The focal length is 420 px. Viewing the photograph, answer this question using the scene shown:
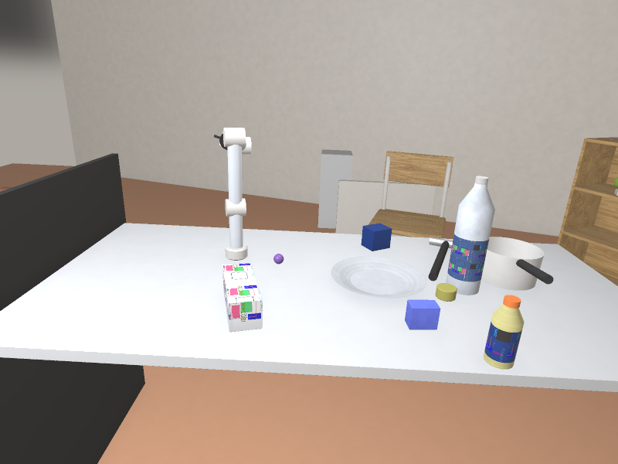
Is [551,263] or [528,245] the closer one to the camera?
[528,245]

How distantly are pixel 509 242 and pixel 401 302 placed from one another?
456mm

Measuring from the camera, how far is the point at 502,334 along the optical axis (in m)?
0.806

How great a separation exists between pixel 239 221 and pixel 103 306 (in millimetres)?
432

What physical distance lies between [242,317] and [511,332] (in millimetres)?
543

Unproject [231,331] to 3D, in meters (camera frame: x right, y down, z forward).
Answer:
(-0.170, 0.217, 0.911)

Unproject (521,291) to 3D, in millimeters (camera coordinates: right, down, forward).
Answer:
(588, 163, 1151)

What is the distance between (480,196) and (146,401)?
1505mm

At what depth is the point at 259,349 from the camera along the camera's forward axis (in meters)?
0.856

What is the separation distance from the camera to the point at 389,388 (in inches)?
72.50

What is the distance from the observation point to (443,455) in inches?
59.76

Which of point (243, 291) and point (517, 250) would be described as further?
point (517, 250)

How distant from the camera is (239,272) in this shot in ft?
3.362

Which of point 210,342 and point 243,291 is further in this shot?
point 243,291

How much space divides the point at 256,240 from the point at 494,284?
0.757m

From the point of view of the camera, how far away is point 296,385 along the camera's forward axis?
1.837 meters

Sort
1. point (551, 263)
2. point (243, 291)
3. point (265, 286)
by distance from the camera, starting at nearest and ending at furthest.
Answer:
point (243, 291)
point (265, 286)
point (551, 263)

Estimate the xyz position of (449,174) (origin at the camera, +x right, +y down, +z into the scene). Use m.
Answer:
(0.886, -0.362, 2.618)

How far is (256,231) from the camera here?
151.4 cm

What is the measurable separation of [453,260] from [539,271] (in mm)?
205

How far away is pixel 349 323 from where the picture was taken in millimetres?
963

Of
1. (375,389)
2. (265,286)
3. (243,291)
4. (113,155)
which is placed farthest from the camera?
(375,389)

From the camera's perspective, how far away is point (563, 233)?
2356 mm
